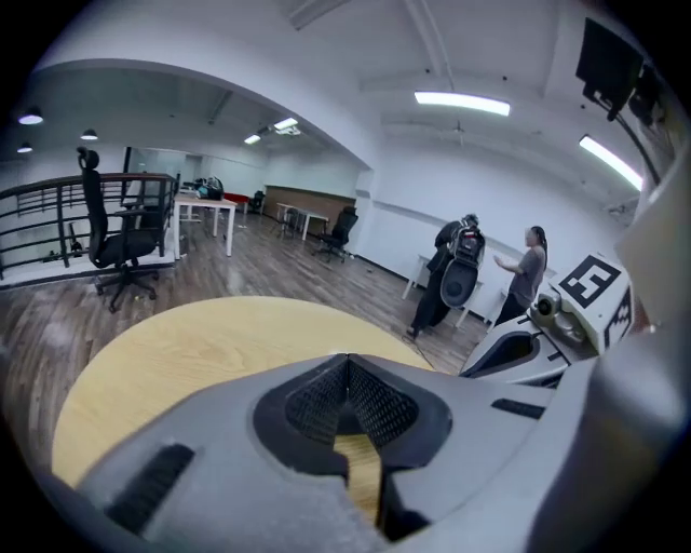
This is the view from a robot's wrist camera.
Pixel (368, 123) is how far from the camera?

Roughly 8.5ft.

Which is further into the scene, pixel (405, 247) or pixel (197, 261)?

Pixel (405, 247).

Please give distance of pixel (204, 287) from pixel (411, 295).

Roughly 9.8ft.

What is the distance between the camera and pixel (204, 287)?

Roughly 4.2ft.

Is distance camera to pixel (425, 166) smaller than 20ft?

Yes.

Work out how far pixel (368, 123) is from pixel (425, 166).

Roughly 4.8ft.

I'd like the distance from the camera to pixel (411, 295).

Roughly 9.3ft.

So how far away from us is pixel (415, 129) in this picture?

Roughly 8.3ft.

